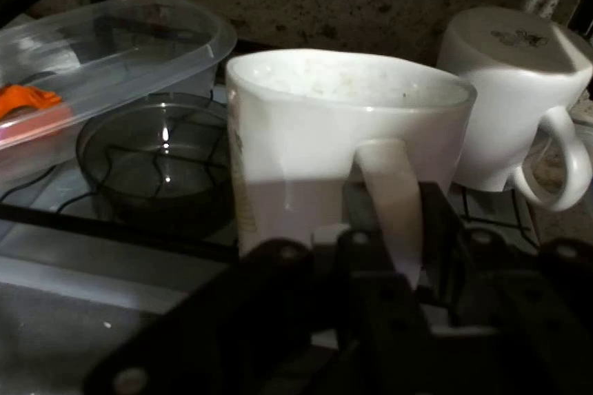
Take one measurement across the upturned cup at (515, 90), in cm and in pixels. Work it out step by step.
Physical size ≈ 12.4 cm
Endpoints: (512, 185), (519, 11)
Size in the image = sqrt((519 - 512)^2 + (185 - 11)^2) = 174 px
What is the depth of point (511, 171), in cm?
35.2
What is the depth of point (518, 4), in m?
0.417
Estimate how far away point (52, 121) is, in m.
0.307
